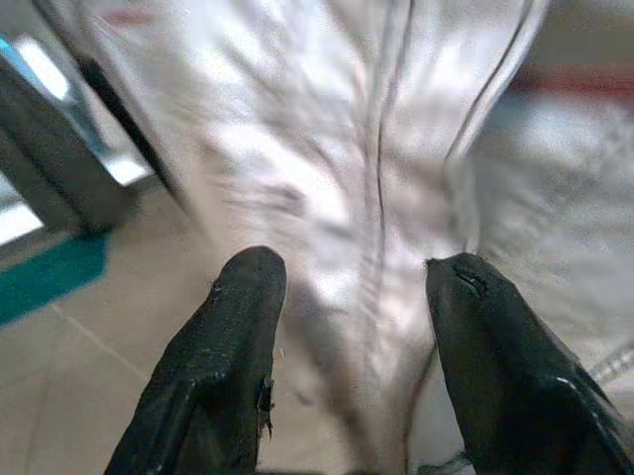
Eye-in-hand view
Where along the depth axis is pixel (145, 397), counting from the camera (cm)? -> approximately 6.0 centimetres
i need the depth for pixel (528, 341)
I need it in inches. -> approximately 2.5 inches
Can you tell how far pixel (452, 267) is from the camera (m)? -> approximately 0.088 metres
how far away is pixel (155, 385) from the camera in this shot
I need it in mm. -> approximately 61 millimetres
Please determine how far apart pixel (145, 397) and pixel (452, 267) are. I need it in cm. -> approximately 6.4 centimetres
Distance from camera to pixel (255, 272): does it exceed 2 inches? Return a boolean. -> true
